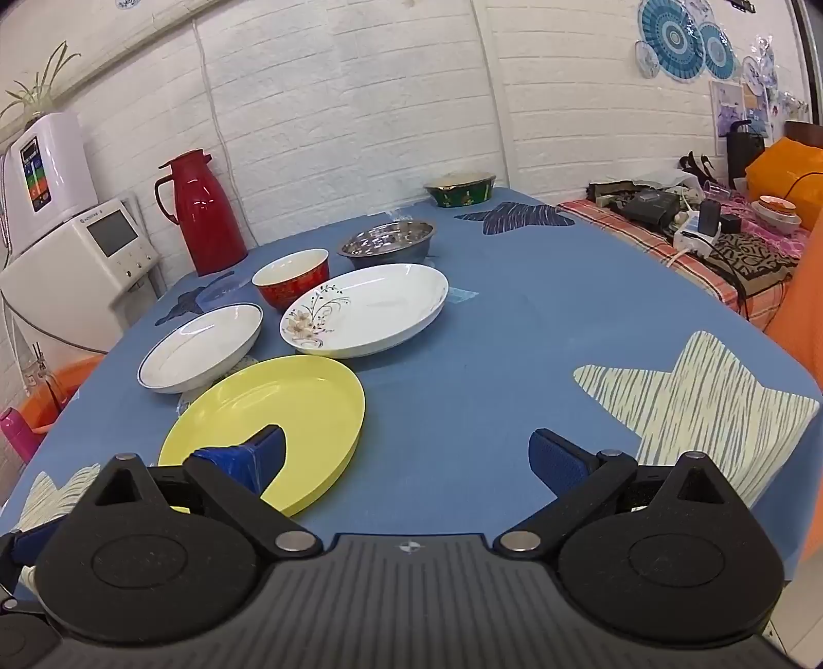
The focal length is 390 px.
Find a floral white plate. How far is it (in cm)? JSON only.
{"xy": [364, 312], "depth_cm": 42.5}
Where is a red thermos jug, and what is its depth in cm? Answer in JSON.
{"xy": [207, 222], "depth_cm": 74.9}
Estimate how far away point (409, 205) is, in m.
0.91
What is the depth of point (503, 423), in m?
0.25
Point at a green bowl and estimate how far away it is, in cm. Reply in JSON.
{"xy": [455, 189], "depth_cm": 75.2}
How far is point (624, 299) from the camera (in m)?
0.34
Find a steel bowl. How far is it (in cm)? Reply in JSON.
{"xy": [370, 242], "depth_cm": 55.4}
